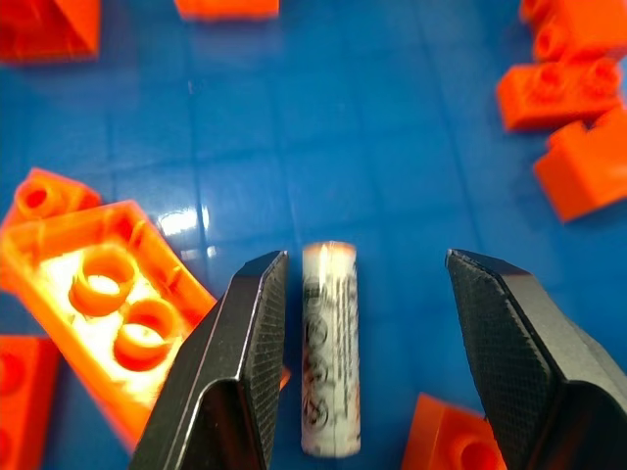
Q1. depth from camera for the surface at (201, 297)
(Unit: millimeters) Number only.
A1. 97

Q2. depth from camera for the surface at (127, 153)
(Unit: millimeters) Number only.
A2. 124

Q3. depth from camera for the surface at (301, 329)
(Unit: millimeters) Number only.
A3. 111

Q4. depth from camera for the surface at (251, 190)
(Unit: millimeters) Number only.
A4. 123

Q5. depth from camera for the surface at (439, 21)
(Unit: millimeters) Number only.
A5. 144

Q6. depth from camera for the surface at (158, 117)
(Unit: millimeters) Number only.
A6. 128

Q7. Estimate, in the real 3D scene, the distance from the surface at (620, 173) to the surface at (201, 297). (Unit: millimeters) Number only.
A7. 124

